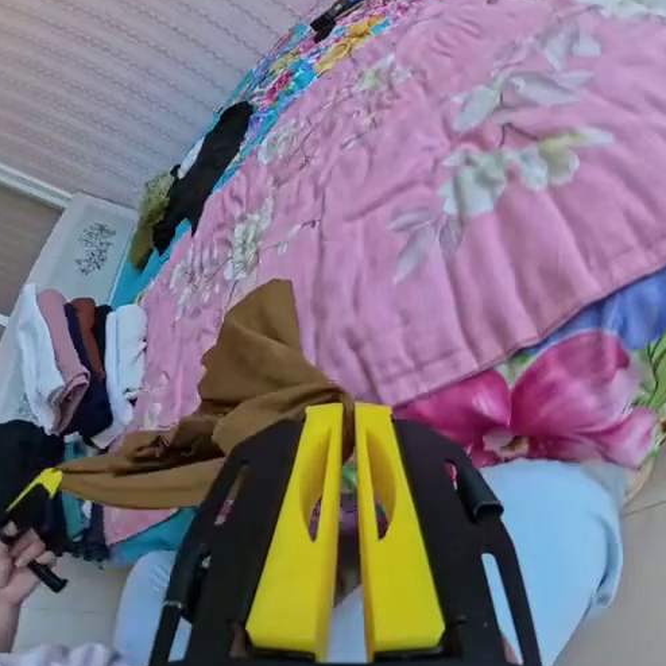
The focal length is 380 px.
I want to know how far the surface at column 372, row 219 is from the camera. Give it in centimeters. 37.8 centimeters
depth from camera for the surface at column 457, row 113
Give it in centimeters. 36.0 centimeters
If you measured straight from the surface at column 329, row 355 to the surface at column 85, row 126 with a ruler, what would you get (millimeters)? 2026 millimeters
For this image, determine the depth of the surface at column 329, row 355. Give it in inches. 13.5 inches
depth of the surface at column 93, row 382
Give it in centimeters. 76.9 centimeters
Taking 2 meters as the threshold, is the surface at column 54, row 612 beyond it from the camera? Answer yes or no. no
